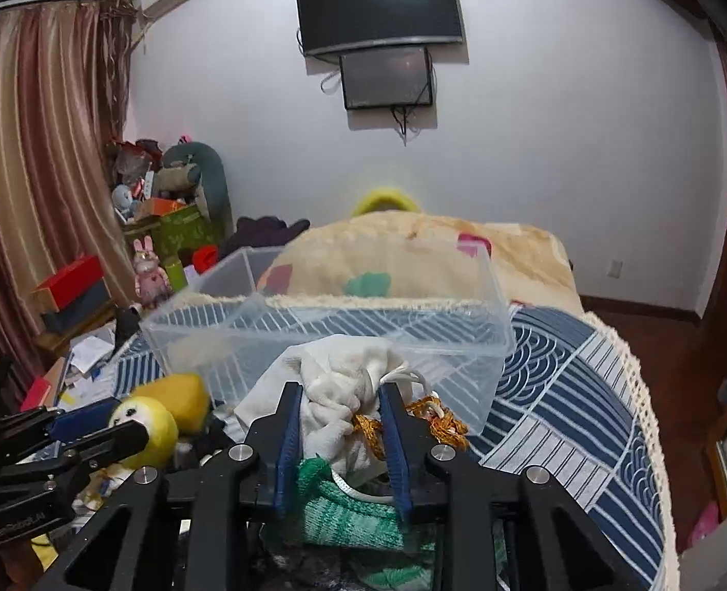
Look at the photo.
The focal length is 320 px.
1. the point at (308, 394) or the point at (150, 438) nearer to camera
the point at (308, 394)
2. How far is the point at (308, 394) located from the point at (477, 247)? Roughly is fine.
22 centimeters
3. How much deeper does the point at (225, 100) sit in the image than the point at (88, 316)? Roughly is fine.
57 centimeters
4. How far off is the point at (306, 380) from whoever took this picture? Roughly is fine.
12 centimeters
